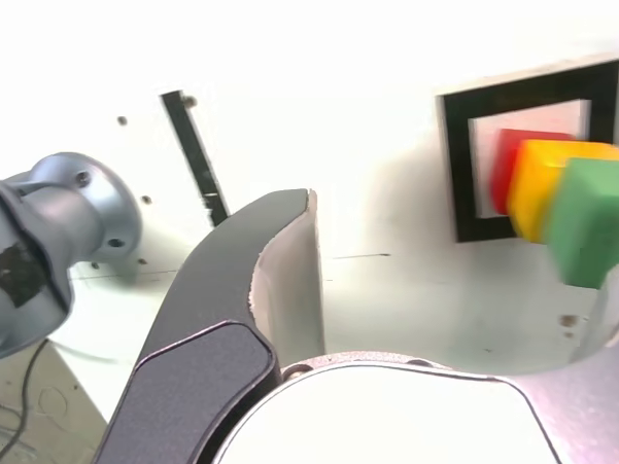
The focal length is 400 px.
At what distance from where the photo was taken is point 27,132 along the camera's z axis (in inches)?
13.26

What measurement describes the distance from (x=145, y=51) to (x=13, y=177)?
18.3 cm

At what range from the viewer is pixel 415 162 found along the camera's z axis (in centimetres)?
27.1

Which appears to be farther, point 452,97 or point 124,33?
point 124,33

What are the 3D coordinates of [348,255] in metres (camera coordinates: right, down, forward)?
(0.031, 0.019, 0.321)

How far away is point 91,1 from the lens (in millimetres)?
271

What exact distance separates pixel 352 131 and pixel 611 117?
5.97 inches

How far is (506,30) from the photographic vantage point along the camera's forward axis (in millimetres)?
221

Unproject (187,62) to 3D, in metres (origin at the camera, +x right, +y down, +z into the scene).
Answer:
(-0.083, -0.117, 0.275)

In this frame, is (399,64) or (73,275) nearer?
(399,64)

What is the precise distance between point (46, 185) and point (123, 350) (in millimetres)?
218

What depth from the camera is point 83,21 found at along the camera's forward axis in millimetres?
279

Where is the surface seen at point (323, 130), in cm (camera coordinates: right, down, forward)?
(1.0, -7.0, 27.5)

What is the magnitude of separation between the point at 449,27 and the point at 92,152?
0.285 meters

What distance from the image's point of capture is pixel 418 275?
314 mm

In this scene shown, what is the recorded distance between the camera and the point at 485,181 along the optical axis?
26.5 centimetres

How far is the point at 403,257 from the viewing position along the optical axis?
0.309 meters

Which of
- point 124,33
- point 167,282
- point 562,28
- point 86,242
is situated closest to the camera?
point 562,28

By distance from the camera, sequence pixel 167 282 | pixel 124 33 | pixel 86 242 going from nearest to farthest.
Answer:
pixel 124 33 → pixel 86 242 → pixel 167 282

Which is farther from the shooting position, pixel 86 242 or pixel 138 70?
pixel 86 242

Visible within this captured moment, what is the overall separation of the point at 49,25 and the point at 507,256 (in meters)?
0.368

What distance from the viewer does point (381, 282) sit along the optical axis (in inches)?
12.83

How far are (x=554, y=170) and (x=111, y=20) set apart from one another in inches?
11.38
